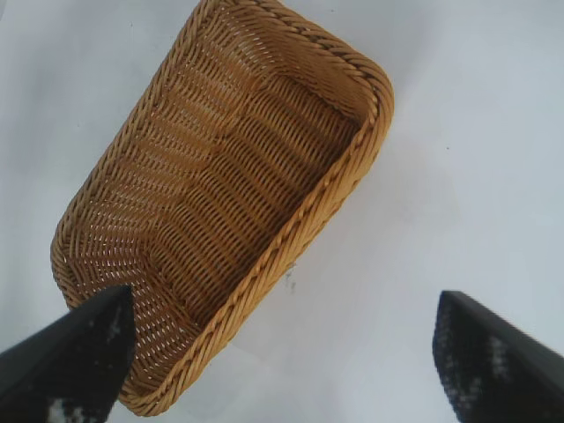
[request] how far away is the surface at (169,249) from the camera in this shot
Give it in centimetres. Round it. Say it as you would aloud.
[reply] forty-one centimetres
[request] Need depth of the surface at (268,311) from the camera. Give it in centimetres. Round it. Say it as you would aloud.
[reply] thirty-six centimetres
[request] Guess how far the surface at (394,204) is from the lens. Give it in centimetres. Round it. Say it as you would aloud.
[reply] thirty-two centimetres
